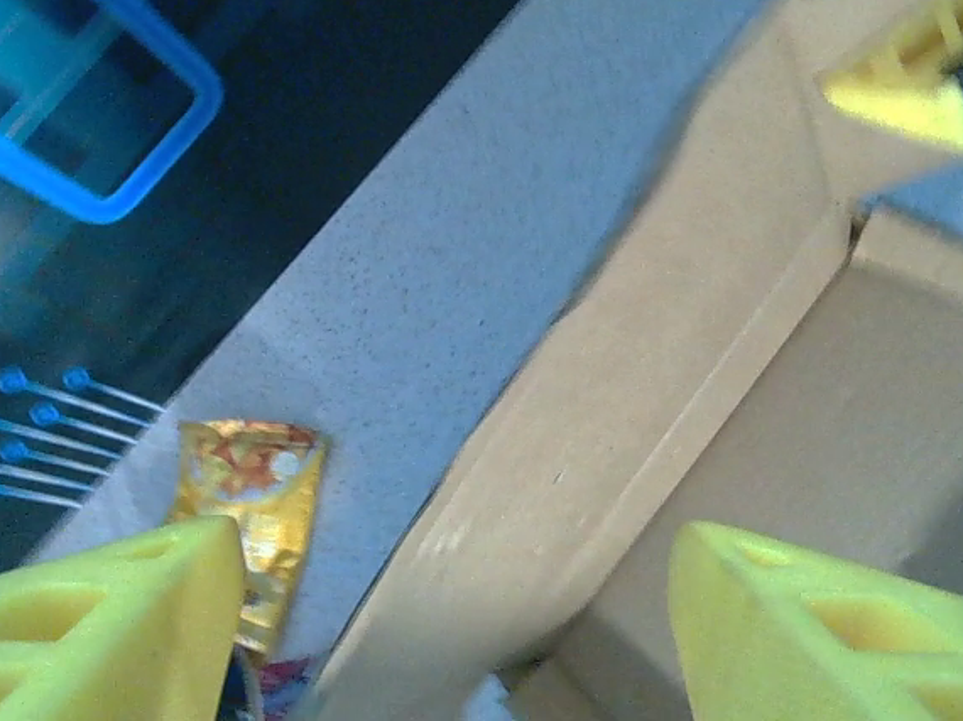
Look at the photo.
- To shove the cardboard at (634,382) toward the middle of the image, which side of it do you press on, left or right?
a: right
b: left
- a
- After giving the photo a quarter turn to the left, is the gripper above or below the yellow packet at (250,471)?
a: below
b: above
- b
